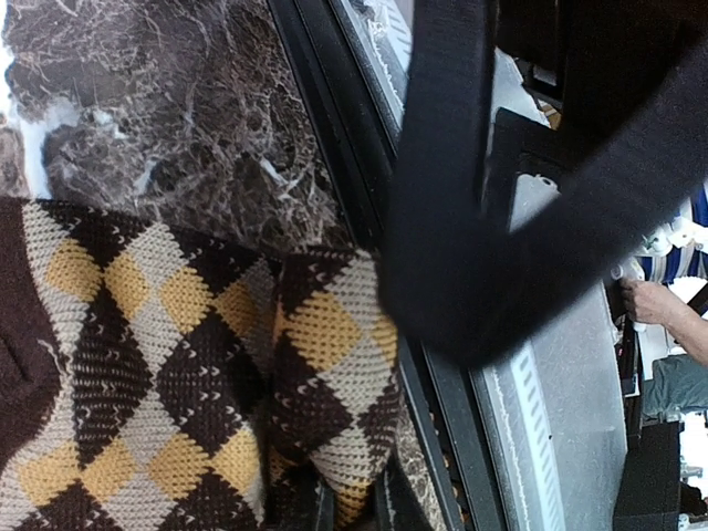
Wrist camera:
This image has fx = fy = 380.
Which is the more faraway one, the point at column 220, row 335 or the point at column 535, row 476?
The point at column 535, row 476 is further away.
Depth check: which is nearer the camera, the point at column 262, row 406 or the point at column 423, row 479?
Should be the point at column 262, row 406.
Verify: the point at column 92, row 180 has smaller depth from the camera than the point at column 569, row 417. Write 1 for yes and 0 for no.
1
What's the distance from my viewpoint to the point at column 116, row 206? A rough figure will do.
Roughly 83 millimeters from the viewpoint.
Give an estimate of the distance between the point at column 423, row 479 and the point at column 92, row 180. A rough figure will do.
Around 150 millimeters, point to point.
